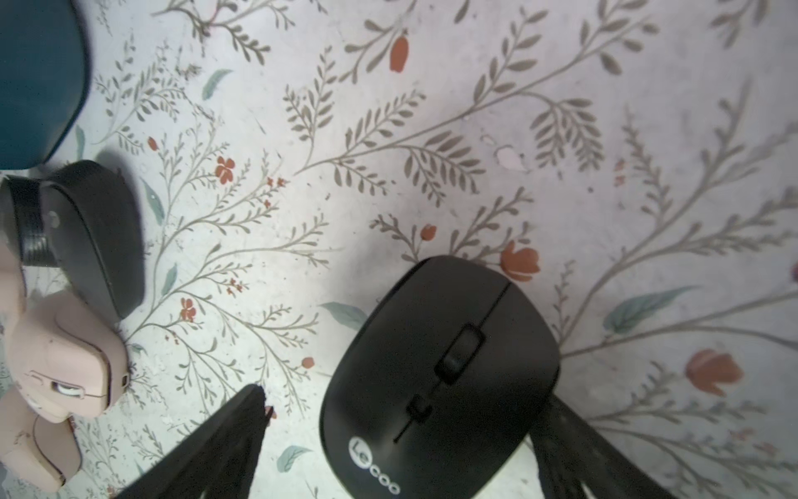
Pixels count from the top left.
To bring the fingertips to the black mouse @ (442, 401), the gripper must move 13 mm right, 11 mm up and 7 mm back.
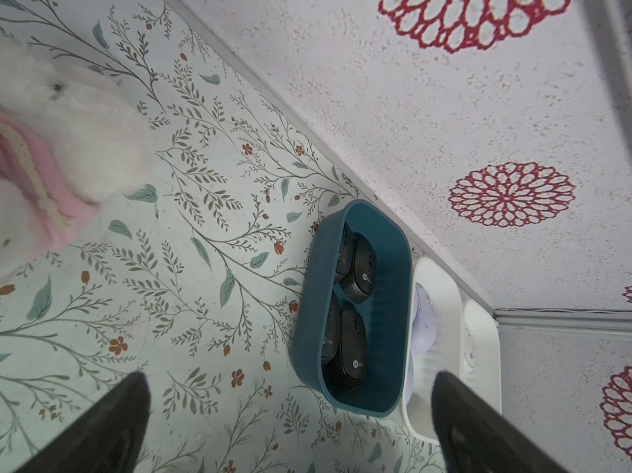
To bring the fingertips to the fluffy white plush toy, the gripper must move 156 mm left, 44 mm up and 100 mm forward.
